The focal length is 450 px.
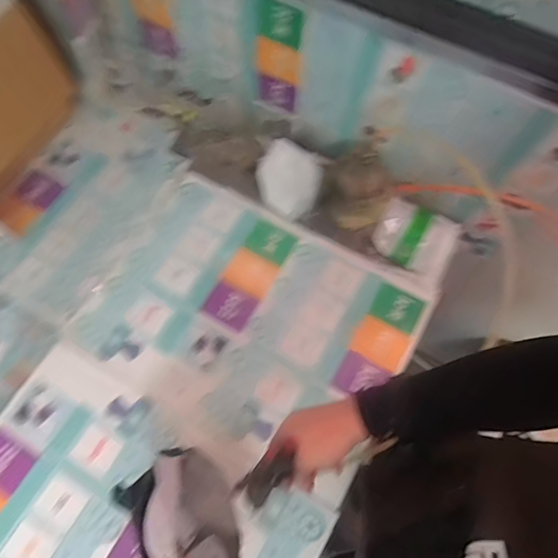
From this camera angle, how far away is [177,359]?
769 millimetres

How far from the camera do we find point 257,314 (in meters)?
0.811

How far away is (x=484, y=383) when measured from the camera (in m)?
0.484

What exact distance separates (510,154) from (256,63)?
0.450m

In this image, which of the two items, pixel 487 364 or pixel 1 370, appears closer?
pixel 487 364

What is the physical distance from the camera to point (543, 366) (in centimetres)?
46.4

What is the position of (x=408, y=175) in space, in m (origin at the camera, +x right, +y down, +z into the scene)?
(0.236, -0.189, 0.831)

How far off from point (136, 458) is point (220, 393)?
6.35 inches

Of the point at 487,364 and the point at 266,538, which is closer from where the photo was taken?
the point at 487,364

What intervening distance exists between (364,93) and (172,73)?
0.425 m

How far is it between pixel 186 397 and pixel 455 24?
665 mm

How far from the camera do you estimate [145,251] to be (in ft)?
2.752

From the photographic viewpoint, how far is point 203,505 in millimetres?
678

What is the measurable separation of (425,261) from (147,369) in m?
0.532

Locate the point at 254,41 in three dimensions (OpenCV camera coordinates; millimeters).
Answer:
(-41, -397, 760)

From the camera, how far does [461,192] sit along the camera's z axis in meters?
0.801

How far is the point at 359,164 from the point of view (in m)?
0.733

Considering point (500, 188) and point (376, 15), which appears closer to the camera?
point (376, 15)

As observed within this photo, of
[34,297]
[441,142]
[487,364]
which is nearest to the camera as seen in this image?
[487,364]

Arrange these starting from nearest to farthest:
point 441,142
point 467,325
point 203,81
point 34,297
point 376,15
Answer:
1. point 376,15
2. point 441,142
3. point 34,297
4. point 203,81
5. point 467,325

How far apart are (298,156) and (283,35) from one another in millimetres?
217

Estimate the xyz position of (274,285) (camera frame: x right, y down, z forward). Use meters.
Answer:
(-0.007, 0.012, 0.817)

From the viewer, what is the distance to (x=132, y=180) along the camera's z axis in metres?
0.892
